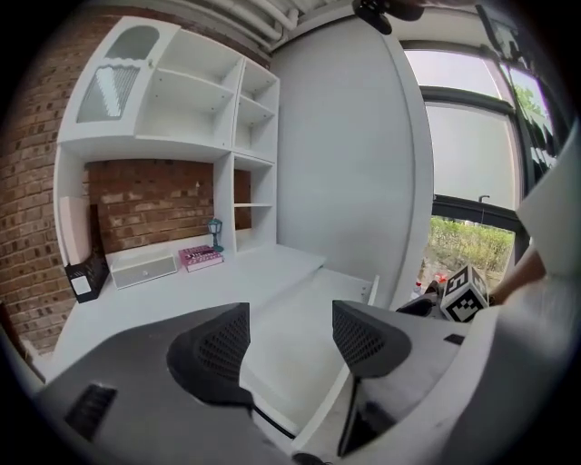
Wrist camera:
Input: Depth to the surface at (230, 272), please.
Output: Depth: 0.49 m.
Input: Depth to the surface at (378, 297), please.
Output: Depth: 0.69 m.
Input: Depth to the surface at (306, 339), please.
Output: Depth: 0.34 m.
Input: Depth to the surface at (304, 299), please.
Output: Depth: 0.53 m.
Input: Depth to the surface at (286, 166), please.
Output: Depth: 0.94 m.
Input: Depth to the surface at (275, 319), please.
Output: Depth: 0.42 m.
